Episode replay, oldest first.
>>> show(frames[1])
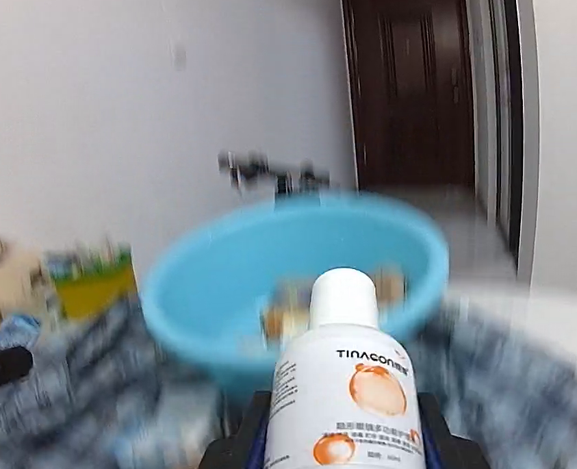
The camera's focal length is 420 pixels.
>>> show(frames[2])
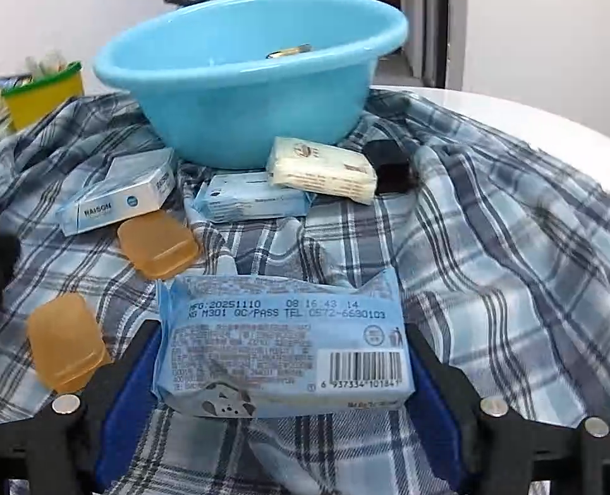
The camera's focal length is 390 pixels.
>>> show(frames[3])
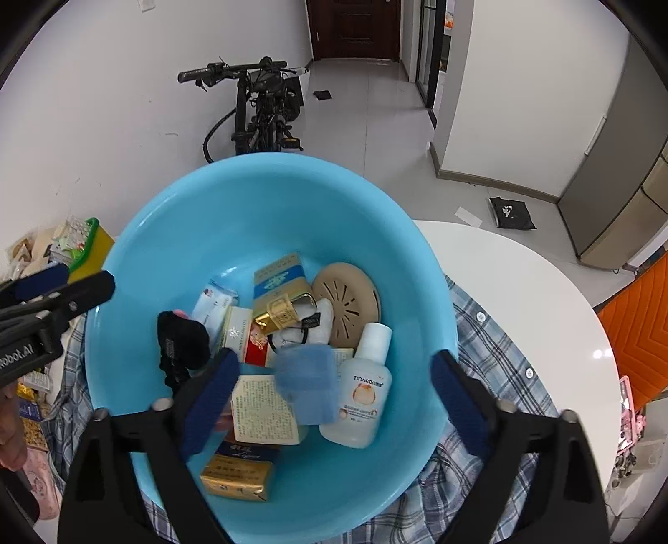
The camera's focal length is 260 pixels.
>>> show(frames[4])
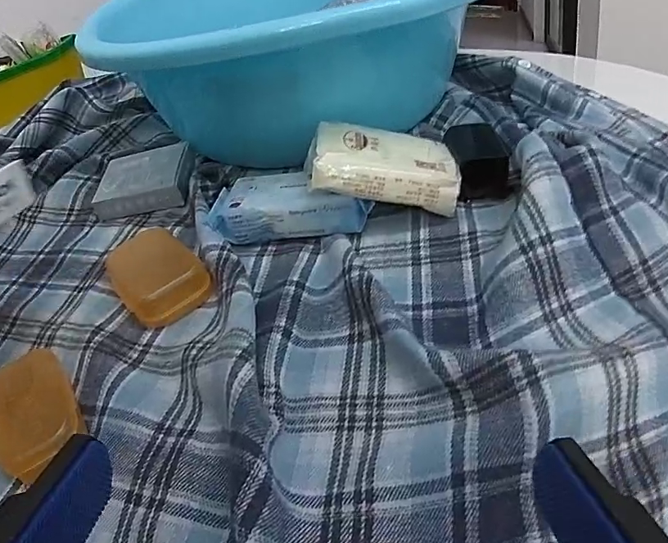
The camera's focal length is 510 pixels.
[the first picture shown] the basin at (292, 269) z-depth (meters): 0.55
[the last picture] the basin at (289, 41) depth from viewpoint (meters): 0.21
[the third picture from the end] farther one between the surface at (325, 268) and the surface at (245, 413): surface at (325, 268)
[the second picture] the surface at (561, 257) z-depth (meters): 0.21
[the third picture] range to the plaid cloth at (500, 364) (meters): 0.24
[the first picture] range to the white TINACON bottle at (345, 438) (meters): 0.08
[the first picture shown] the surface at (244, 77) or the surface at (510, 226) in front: surface at (244, 77)
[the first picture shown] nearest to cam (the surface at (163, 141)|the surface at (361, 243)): surface at (361, 243)
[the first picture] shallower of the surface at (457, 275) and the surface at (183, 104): surface at (183, 104)
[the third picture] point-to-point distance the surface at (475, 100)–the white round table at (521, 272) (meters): 1.13
